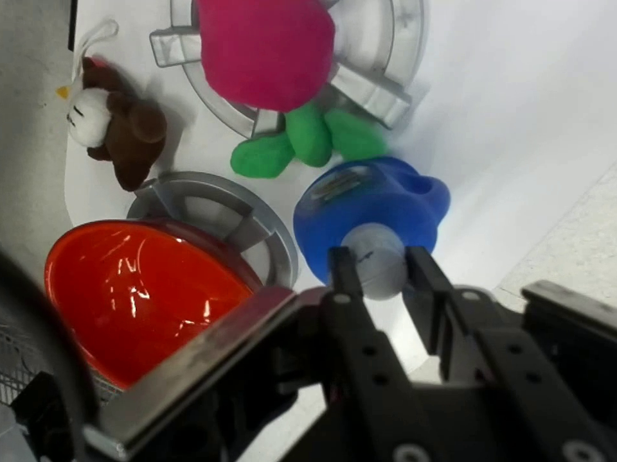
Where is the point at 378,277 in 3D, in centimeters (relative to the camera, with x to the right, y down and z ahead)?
(2.3, 1.5, 15.7)

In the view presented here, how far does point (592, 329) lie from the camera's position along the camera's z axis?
0.110 m

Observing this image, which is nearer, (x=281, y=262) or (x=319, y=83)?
(x=319, y=83)

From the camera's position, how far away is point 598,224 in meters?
0.773

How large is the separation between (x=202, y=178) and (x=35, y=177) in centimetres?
86.2

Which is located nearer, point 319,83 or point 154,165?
point 319,83

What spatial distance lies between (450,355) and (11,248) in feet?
4.212

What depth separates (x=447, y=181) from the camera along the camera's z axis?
28.2cm

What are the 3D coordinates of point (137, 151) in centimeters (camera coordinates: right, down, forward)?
(-10.3, -4.8, 28.4)

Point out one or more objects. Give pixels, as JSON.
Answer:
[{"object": "blue bottle", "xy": [362, 199]}]

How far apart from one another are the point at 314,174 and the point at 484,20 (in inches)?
4.93

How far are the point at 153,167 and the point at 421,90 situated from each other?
18.5cm

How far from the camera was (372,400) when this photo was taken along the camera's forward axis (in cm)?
8.1

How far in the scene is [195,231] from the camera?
0.276m

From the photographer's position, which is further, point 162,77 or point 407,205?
point 162,77

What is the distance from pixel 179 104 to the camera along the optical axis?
0.970ft

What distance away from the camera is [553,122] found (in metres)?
0.250

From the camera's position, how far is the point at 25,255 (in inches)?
45.26
